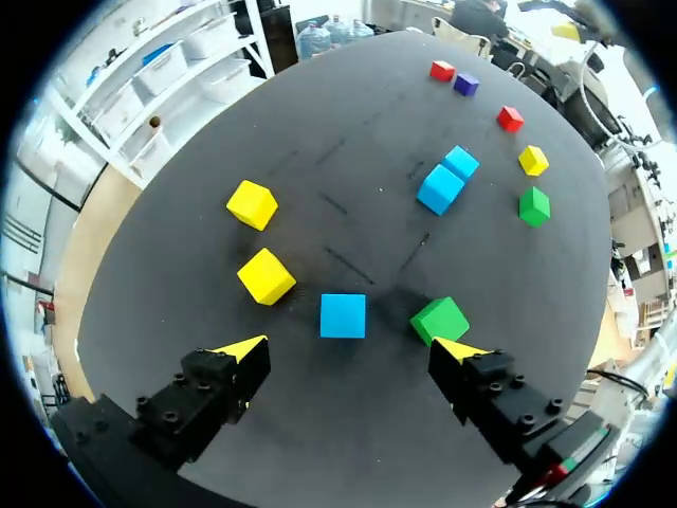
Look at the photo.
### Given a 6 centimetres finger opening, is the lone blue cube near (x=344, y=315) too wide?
No.

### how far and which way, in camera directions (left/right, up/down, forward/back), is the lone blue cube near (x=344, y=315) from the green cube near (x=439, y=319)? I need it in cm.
left: 6.6, up: 0.4, forward: 0.3

